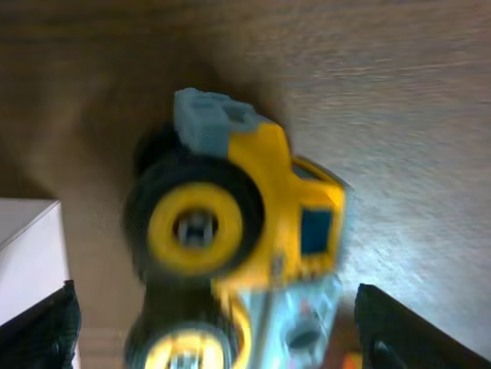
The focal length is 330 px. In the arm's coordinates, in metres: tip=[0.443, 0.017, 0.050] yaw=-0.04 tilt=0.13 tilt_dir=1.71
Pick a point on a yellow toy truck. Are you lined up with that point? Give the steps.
Yellow toy truck: pixel (235, 215)
Going straight down, the gripper lands at: (212, 220)
Offset right in the image ≈ 0.007 m
Offset up in the image ≈ 0.027 m
Image right, in the arm's axes = (cos(yaw), sin(yaw)) = (cos(-0.04), sin(-0.04)) = (0.999, -0.040)
Image up, in the arm's axes = (-sin(yaw), cos(yaw)) = (0.040, 0.999)
Move = offset right * image right + offset up * image up = 0.007 * (0.999, -0.040) + 0.027 * (0.040, 0.999) = (0.008, 0.027) m
Goal = tip + move = (0.443, 0.017) + (0.008, 0.027) = (0.451, 0.044) m
Distance to move = sqrt(0.008^2 + 0.027^2) = 0.028 m
Lined up (within 0.02 m)? 0.028 >= 0.02, so no
